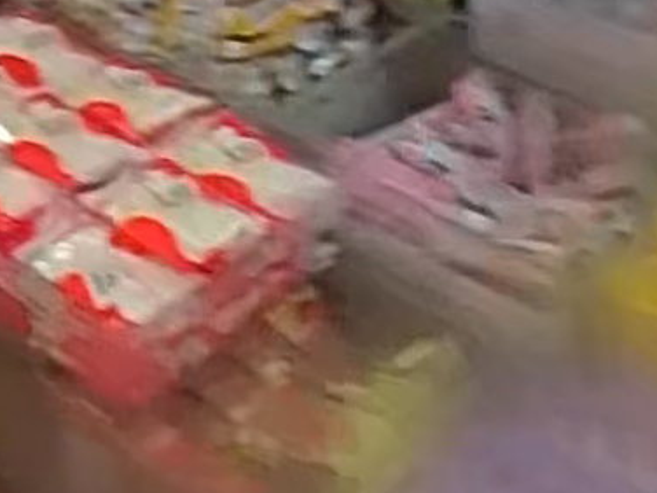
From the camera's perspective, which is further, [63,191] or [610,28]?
[610,28]

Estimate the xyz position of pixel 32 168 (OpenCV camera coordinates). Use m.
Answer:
(-0.212, -0.056, 0.999)

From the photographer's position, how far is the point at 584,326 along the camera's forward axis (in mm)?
1000

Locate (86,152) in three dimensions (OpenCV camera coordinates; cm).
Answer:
(-17.4, -6.7, 100.2)

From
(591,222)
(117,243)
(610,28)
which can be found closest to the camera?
(117,243)

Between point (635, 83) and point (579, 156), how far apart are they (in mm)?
80

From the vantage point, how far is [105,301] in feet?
2.990

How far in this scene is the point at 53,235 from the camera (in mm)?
947

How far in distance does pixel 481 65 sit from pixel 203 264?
0.395 m

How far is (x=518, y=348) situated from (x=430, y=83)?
0.885ft

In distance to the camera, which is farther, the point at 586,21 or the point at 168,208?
the point at 586,21

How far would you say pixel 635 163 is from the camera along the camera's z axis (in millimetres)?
1075

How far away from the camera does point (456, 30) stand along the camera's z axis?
122.4cm

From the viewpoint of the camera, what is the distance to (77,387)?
98.0 cm

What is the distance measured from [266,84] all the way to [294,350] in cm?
25.5

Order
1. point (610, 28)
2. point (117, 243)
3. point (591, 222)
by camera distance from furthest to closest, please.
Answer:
point (610, 28) > point (591, 222) > point (117, 243)

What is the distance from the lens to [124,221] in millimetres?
942

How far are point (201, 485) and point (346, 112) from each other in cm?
36.2

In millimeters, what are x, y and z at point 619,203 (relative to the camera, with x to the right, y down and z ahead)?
(216, -32, 1035)

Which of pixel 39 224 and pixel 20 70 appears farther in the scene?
pixel 20 70

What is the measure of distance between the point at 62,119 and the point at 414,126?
0.934 ft

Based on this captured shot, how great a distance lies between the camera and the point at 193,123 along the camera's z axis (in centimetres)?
104.8

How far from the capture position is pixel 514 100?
1210mm
